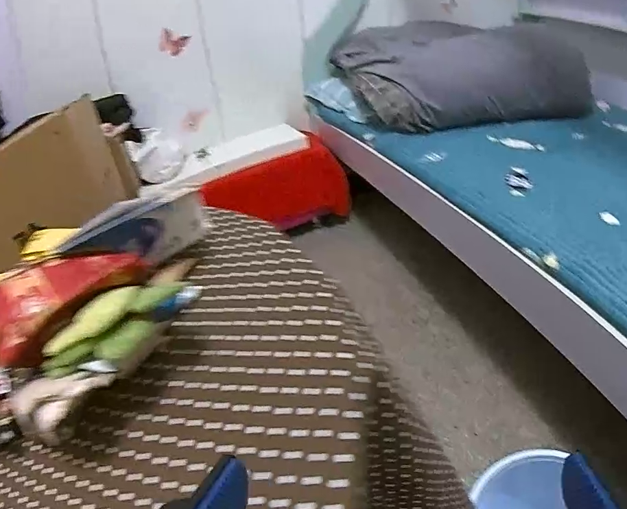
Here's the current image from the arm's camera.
Question: Tell me how much more distant pixel (394, 25) is than pixel (202, 476). (Unit: millimeters)
Answer: 1508

Question: Judging from the image, how far is pixel (410, 336) from pixel (538, 506)? (Unit: millimeters)
Answer: 601

Question: i need the depth for pixel (72, 132)
(Unit: millimeters)
Answer: 902

Question: What depth would a depth sensor at the camera report for pixel (538, 506)? (Unit: millimeters)
Answer: 602

Question: Report the depth value at pixel (602, 73). (Unit: millimeters)
Answer: 1482

Question: Say which is nearer to the lens: pixel (191, 25) or pixel (410, 336).
Answer: pixel (410, 336)

Question: Kindly provide the distance between pixel (202, 476) and pixel (602, 73). (Unit: millimeters)
Answer: 2099

